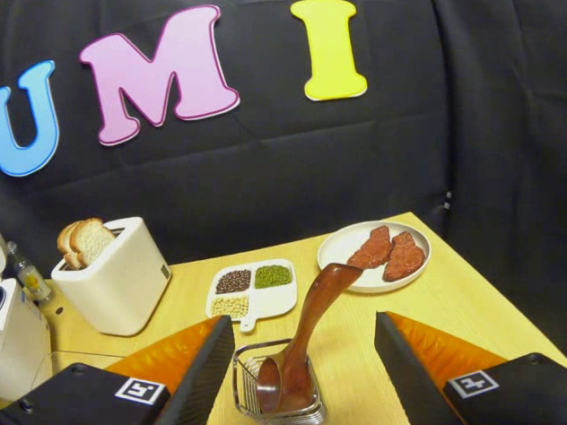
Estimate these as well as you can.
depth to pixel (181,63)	534mm
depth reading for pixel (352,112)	644mm
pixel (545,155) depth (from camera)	458mm
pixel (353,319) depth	370mm
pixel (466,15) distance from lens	471mm
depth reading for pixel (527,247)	569mm
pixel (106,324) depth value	389mm
